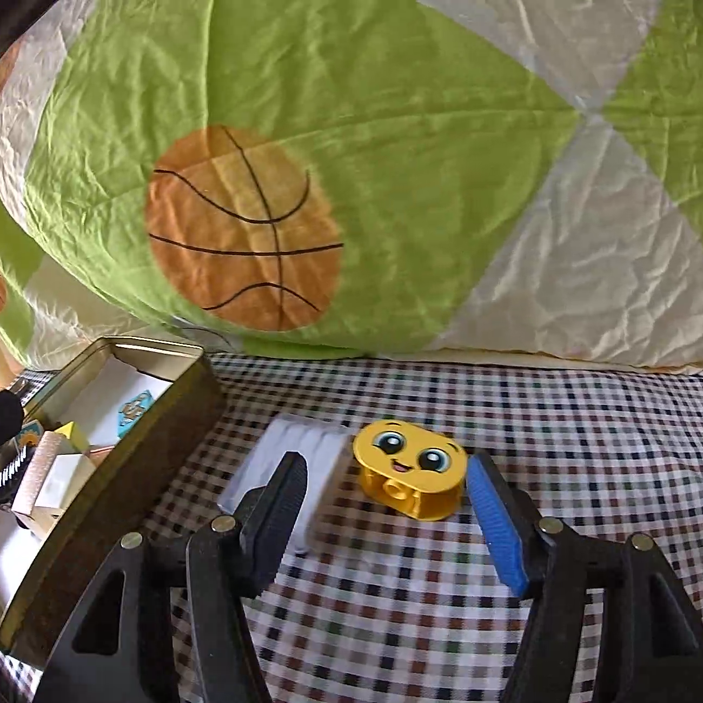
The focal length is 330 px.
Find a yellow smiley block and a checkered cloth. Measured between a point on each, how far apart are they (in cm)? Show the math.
Yellow smiley block: pixel (412, 469), depth ~ 16.0 cm
Checkered cloth: pixel (400, 609), depth ~ 12.6 cm
Gap in the image plane ~ 6.2 cm
Depth gap = 16.0 - 12.6 = 3.4 cm
Total distance = sqrt(gap in the image plane**2 + depth gap**2) = sqrt(6.2**2 + 3.4**2) = 7.1 cm
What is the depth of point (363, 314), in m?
0.226
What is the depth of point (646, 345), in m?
0.220
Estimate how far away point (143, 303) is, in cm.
23.8
